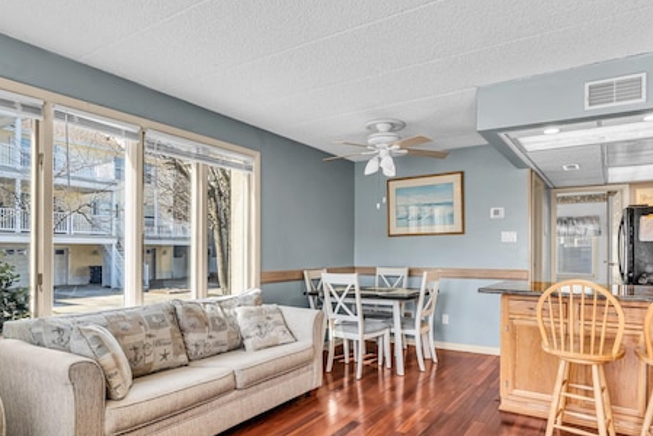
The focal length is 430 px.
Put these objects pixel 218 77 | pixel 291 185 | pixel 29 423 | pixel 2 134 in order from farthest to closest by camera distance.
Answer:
pixel 291 185 → pixel 218 77 → pixel 2 134 → pixel 29 423

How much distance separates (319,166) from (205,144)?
5.73 feet

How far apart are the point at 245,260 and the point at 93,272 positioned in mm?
1461

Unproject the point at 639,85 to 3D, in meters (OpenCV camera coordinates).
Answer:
(1.91, -0.81, 2.63)

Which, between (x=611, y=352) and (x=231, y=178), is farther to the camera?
(x=231, y=178)

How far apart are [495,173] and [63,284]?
4291mm

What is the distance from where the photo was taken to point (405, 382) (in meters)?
3.73

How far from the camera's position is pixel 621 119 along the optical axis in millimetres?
2874

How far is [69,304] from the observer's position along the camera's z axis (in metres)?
2.93

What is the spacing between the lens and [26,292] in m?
2.74

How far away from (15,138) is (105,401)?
1739 millimetres

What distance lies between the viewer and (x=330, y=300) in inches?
164

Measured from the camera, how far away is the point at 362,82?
10.6ft

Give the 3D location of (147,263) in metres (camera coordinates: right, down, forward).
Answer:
(-1.38, 0.37, 3.43)

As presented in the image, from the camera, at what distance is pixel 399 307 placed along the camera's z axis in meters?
4.13

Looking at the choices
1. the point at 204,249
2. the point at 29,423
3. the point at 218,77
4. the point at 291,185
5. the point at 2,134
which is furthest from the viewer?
the point at 291,185

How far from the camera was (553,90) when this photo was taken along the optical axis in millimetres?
2933

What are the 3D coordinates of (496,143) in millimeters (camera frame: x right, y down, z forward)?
(1401, -605, 3549)

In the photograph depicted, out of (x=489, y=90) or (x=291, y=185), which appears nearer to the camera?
(x=489, y=90)

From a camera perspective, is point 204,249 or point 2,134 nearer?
point 2,134

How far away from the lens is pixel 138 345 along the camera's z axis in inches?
104

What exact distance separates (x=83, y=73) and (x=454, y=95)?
2659 mm

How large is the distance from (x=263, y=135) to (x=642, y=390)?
3802 mm
